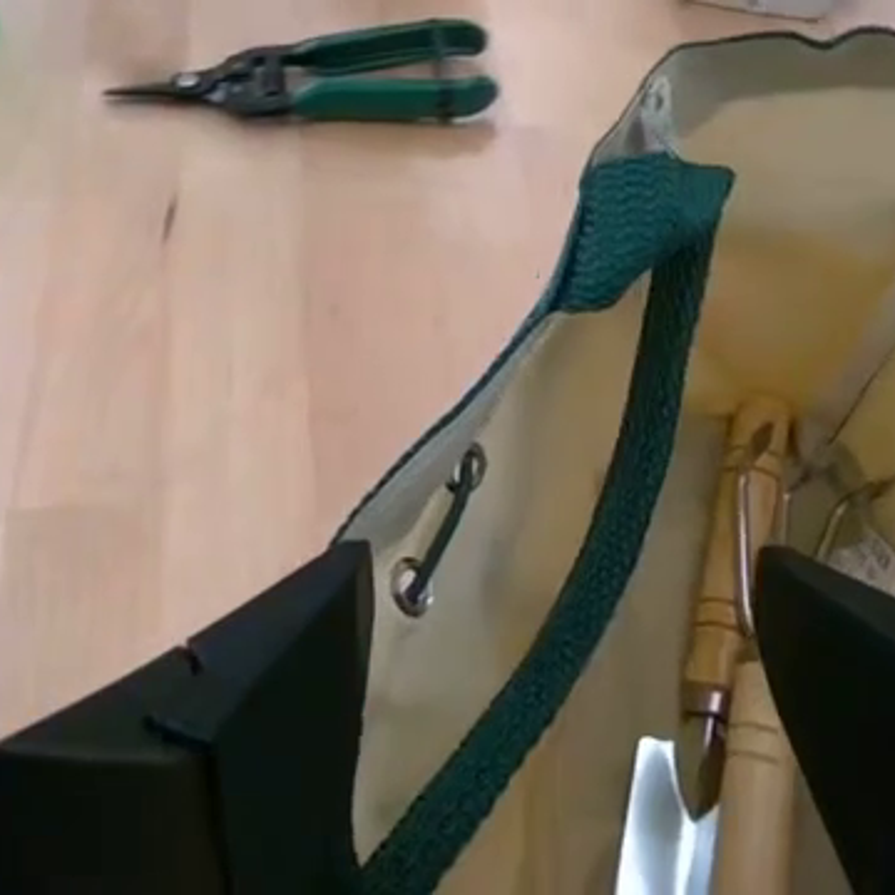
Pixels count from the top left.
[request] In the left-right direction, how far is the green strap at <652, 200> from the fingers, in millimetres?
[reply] 14 mm to the right, more or less.
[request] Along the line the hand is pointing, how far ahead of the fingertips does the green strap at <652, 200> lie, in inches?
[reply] Around 1.4 in to go.
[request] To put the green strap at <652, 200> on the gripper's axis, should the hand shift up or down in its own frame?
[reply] You'd move up.
